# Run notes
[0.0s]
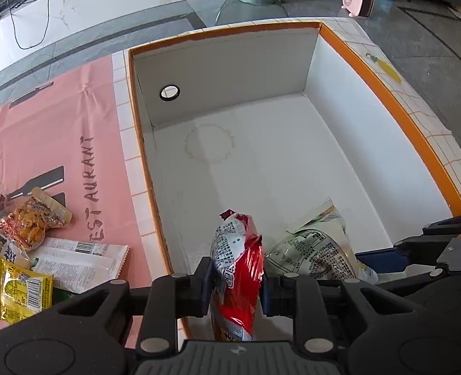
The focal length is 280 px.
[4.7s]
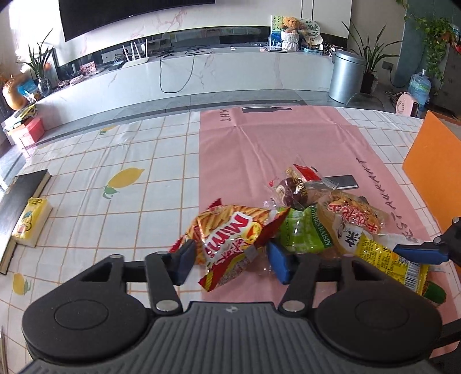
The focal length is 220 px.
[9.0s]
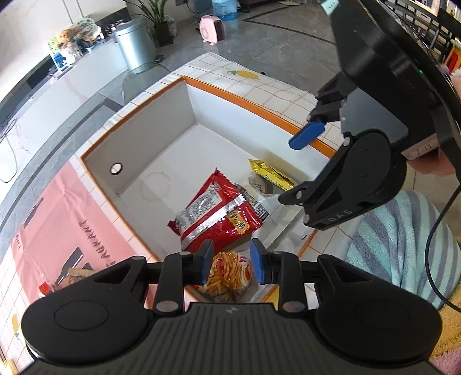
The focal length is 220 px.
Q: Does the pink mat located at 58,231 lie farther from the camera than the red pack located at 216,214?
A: yes
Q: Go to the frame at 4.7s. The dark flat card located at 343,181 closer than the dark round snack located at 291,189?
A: no
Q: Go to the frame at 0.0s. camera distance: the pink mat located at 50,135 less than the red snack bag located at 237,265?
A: no
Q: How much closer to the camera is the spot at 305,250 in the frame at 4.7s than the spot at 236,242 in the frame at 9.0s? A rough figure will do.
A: 0.08 meters
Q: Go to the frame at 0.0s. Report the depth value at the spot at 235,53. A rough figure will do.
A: ~0.28 meters
